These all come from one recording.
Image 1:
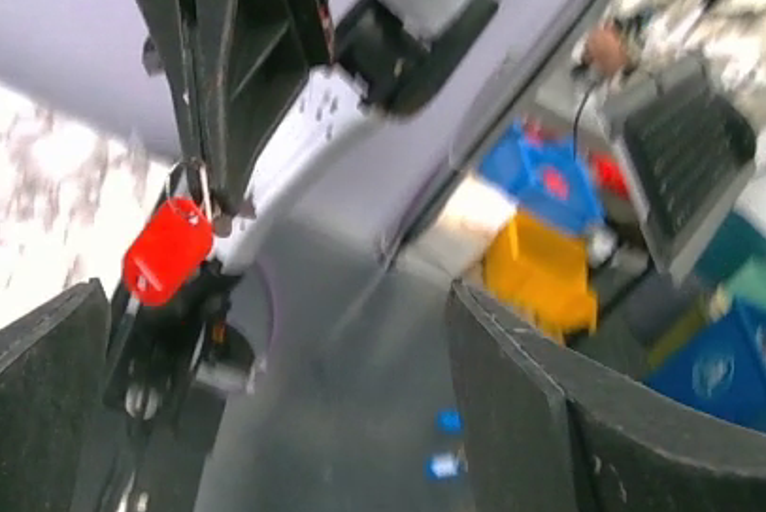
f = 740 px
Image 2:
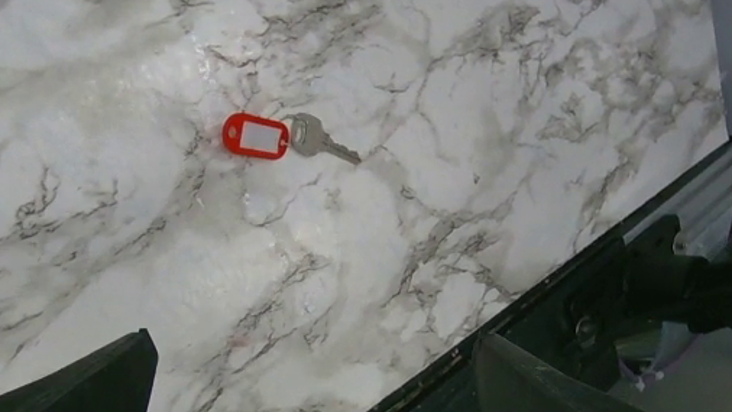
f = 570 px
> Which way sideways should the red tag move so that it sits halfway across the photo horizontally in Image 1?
Right
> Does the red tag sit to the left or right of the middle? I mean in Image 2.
Left
